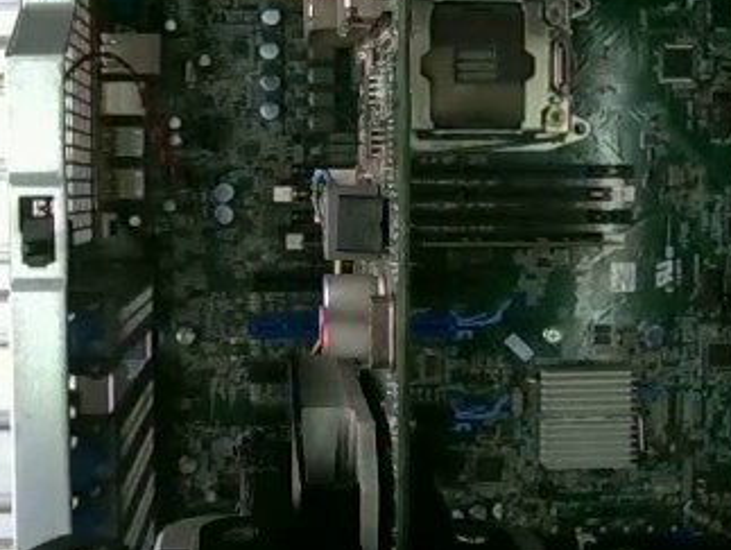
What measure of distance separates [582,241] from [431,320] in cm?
7.6

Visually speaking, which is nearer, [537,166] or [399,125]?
[399,125]

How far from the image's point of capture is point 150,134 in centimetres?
37.9

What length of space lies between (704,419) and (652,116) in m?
0.14

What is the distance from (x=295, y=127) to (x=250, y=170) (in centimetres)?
2.8

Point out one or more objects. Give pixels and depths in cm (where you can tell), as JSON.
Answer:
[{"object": "CPU socket", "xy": [485, 69], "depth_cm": 39.4}, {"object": "gpu", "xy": [370, 408]}]

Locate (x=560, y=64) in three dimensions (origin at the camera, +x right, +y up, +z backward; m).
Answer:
(0.085, 0.093, -0.396)

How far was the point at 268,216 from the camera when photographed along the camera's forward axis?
393mm

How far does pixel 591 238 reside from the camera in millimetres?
405

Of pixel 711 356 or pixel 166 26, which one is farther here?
pixel 711 356

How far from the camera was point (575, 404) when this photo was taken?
0.41 metres

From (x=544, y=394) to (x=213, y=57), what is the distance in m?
0.21

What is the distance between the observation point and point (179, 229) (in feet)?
1.28

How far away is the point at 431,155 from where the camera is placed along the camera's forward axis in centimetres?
39.8

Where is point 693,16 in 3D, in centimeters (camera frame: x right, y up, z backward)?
(14.6, 11.6, -40.4)

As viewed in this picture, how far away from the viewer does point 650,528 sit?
427 mm

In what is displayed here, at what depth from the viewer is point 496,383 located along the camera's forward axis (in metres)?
0.41

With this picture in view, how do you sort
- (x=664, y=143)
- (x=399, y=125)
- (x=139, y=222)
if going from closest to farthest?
(x=399, y=125)
(x=139, y=222)
(x=664, y=143)
